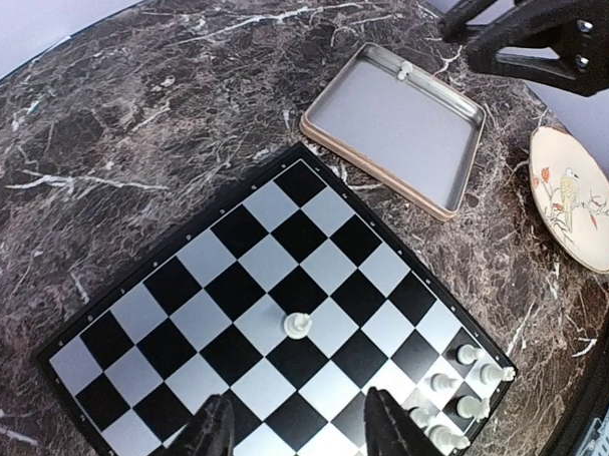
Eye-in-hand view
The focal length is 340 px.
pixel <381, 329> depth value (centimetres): 24.1
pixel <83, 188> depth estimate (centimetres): 25.5
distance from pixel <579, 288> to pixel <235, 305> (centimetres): 38.1
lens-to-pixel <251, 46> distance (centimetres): 34.8
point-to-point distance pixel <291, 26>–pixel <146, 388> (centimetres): 40.8
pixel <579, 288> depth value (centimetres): 31.2
